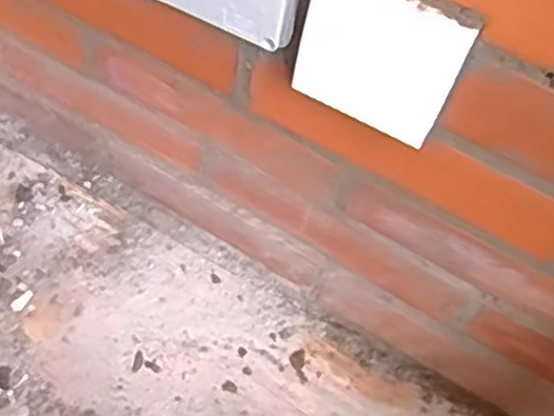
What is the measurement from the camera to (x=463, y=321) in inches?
23.02

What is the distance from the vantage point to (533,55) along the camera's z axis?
381mm

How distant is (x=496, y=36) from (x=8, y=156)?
1.688 ft

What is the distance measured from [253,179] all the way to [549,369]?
0.273 m

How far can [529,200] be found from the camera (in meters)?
0.461

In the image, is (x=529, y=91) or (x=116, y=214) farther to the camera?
(x=116, y=214)

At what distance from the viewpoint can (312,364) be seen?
0.650 metres

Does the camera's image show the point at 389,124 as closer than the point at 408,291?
Yes

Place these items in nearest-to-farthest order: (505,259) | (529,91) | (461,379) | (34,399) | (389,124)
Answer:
(529,91)
(389,124)
(505,259)
(34,399)
(461,379)

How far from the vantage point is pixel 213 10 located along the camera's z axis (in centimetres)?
45.2

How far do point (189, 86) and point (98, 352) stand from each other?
252 millimetres

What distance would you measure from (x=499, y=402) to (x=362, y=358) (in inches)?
4.70

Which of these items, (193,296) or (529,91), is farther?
(193,296)

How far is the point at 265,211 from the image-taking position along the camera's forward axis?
0.625 meters

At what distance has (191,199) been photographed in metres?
0.671

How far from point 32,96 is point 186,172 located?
181 millimetres

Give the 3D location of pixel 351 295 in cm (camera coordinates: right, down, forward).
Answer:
(6.4, 7.7, 64.8)

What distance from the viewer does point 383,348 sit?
26.45 inches

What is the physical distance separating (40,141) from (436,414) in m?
0.471

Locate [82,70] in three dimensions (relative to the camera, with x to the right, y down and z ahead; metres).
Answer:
(-0.167, -0.119, 0.611)

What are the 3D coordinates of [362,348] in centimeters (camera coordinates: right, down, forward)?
(7.6, 12.7, 66.6)

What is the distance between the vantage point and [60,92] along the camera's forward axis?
659 millimetres

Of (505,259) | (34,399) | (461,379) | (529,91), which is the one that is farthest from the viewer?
(461,379)
